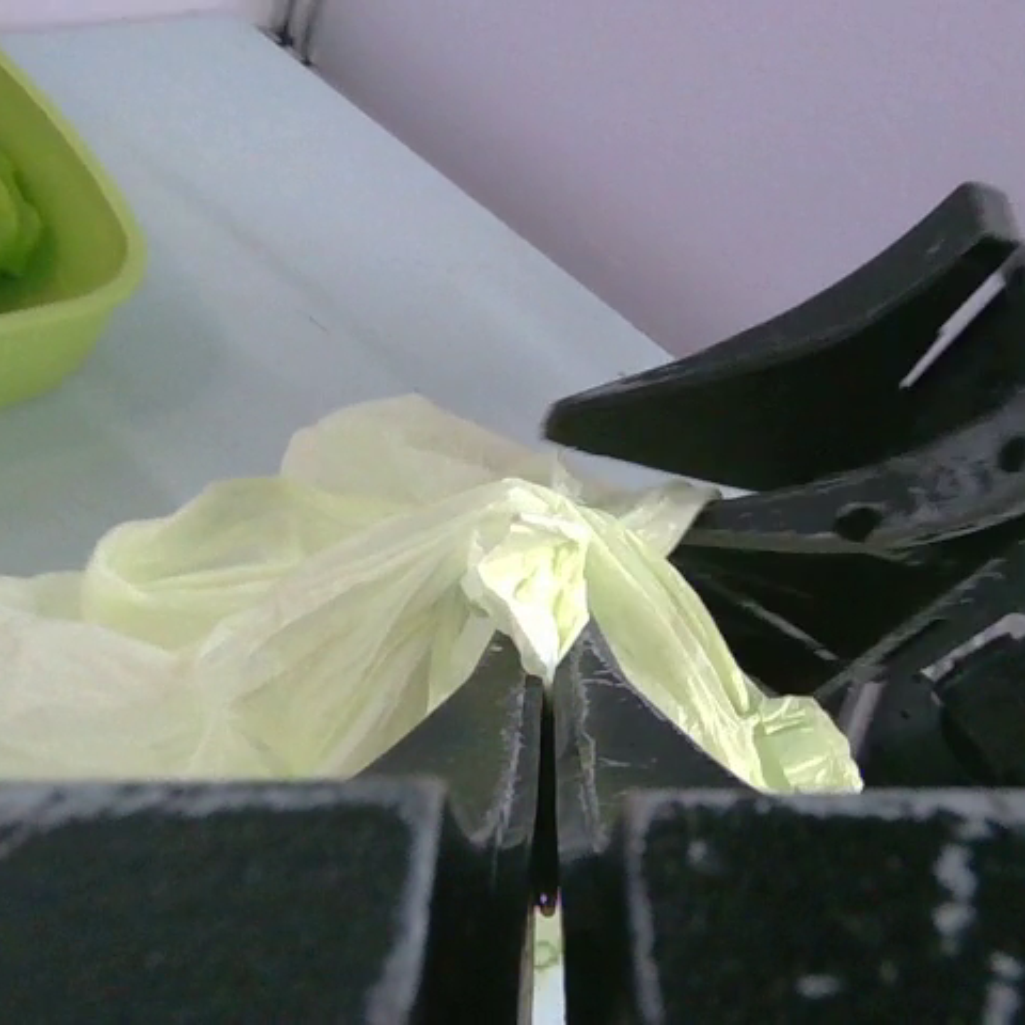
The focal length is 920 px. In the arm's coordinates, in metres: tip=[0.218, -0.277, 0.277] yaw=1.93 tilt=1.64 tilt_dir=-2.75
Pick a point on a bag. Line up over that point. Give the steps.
Bag: pixel (163, 682)
Where the gripper would land: below the picture
Offset right in the picture: about -0.057 m
Offset up in the picture: about 0.012 m
Picture right, in the arm's axes = (cos(yaw), sin(yaw)) = (cos(1.93), sin(1.93)) = (-0.352, 0.936)
Picture up, in the arm's axes = (-sin(yaw), cos(yaw)) = (-0.936, -0.352)
Move = offset right * picture right + offset up * picture up = -0.057 * (-0.352, 0.936) + 0.012 * (-0.936, -0.352) = (0.009, -0.058) m
Goal = tip + move = (0.218, -0.277) + (0.009, -0.058) = (0.227, -0.335) m
Distance to move = sqrt(0.009^2 + (-0.058)^2) = 0.059 m
Lined up before moving (within 0.02 m)? 0.059 >= 0.02, so no
